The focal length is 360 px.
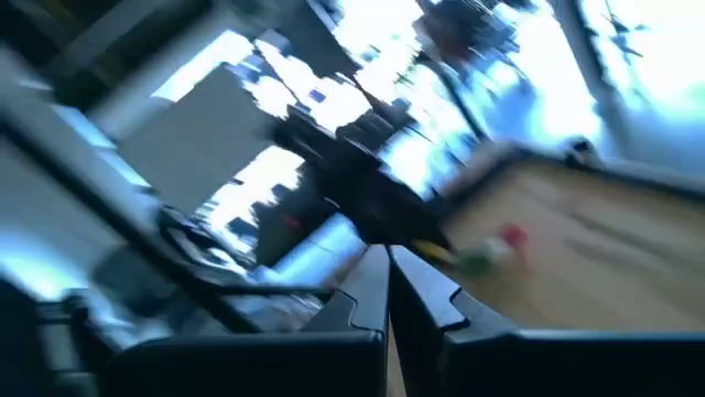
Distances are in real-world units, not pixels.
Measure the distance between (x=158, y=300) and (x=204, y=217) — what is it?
2.843 feet

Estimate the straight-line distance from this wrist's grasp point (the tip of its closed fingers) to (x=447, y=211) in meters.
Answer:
0.751

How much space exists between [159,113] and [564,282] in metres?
3.301

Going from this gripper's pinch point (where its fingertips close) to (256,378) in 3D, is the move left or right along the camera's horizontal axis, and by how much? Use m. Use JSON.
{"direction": "left", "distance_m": 0.021}

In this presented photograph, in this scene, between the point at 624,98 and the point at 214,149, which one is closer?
the point at 624,98

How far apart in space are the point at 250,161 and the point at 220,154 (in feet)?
0.846

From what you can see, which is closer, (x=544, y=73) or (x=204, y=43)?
(x=544, y=73)

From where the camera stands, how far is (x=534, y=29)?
9.125 ft

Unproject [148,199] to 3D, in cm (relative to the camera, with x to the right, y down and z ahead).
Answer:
(-191.5, 0.8, 321.3)

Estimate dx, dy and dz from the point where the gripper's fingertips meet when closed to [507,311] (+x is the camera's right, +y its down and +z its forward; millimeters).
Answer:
(214, 154, 435)

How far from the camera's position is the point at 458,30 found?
2.229m

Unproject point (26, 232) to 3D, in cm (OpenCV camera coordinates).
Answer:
(-267.3, 27.2, 284.2)

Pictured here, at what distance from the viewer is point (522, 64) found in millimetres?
2838

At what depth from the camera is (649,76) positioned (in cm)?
224.2

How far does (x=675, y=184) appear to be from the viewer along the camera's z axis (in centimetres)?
51.5

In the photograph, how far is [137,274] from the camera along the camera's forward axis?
3246 millimetres

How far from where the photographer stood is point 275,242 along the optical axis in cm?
122.2

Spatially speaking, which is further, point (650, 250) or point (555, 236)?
point (555, 236)

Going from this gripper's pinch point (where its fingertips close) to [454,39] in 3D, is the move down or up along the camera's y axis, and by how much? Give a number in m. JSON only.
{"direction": "up", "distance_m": 1.022}

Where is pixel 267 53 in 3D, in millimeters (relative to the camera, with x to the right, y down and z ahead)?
(-814, -1267, 3123)

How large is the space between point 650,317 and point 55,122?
3.905 meters

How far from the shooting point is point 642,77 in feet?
7.456

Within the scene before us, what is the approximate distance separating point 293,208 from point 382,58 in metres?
1.918

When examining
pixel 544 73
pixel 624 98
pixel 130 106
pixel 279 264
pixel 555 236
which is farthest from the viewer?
pixel 130 106

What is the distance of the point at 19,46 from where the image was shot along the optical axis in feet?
9.405

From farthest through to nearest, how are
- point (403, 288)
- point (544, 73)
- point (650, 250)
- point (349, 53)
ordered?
point (544, 73), point (349, 53), point (650, 250), point (403, 288)

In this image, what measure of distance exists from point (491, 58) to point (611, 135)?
1121 mm
